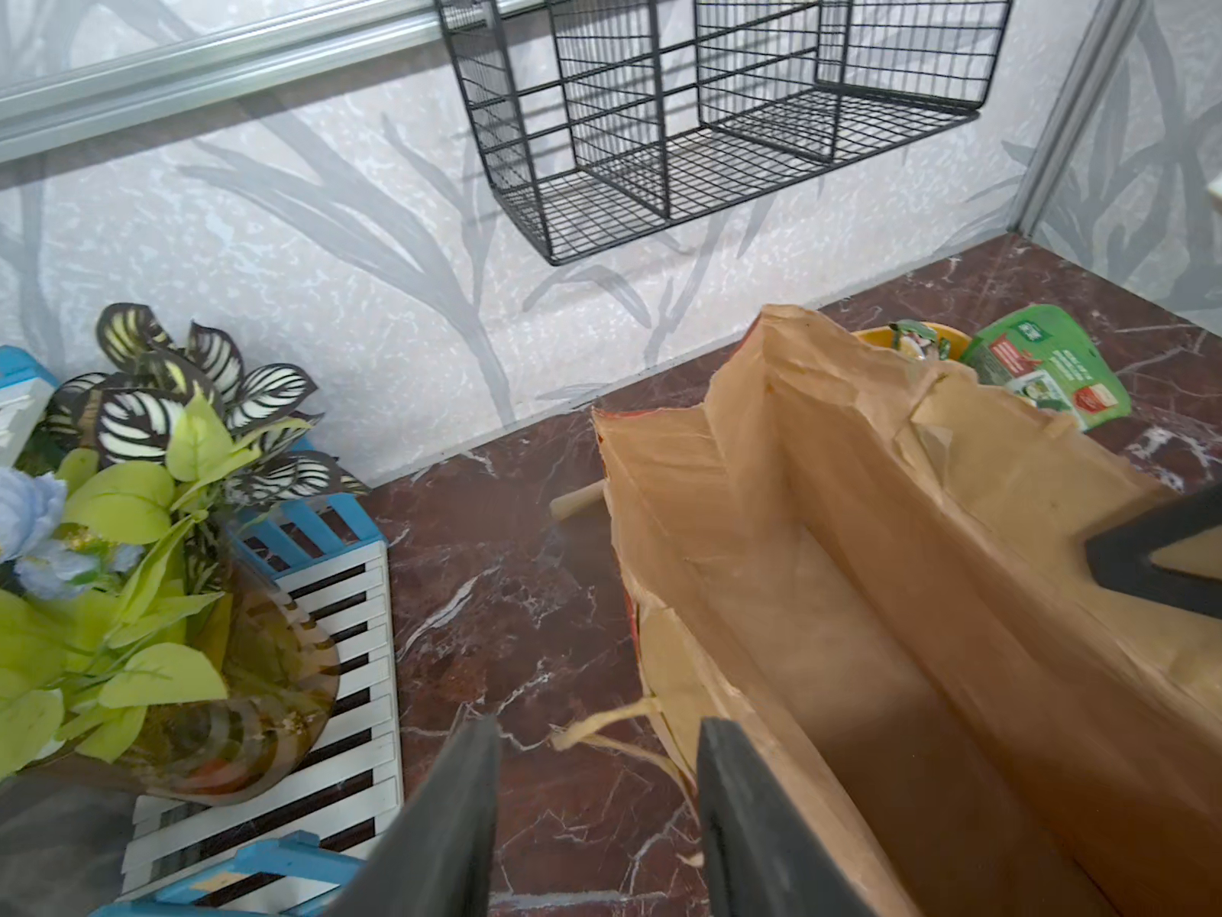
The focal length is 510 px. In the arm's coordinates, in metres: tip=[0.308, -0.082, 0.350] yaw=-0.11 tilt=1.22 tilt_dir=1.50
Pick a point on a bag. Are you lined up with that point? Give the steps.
Bag: pixel (1028, 743)
Spot straight below the gripper: (660, 902)
Error right in the image ≈ 0.180 m
Error up in the image ≈ 0.041 m
Image right, in the arm's axes = (cos(yaw), sin(yaw)) = (cos(-0.11), sin(-0.11)) = (0.994, -0.110)
Image up, in the arm's axes = (-sin(yaw), cos(yaw)) = (0.110, 0.994)
Move = error right · image right + error up · image up = 0.180 · (0.994, -0.110) + 0.041 · (0.110, 0.994) = (0.183, 0.021) m
New position = tip + move = (0.308, -0.082) + (0.183, 0.021) = (0.491, -0.061) m
Distance to move = √(0.183² + 0.021²) = 0.184 m
Lined up (within 0.02 m)? 0.184 ≥ 0.02, so no
